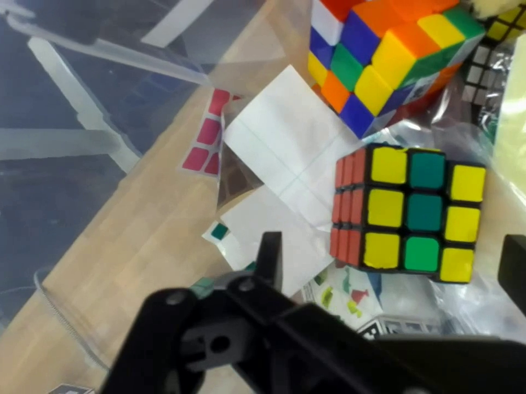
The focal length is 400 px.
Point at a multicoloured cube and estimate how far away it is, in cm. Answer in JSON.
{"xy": [408, 197], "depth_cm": 17.3}
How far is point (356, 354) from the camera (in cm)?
8.2
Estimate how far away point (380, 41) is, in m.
0.169
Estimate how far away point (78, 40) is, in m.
0.130
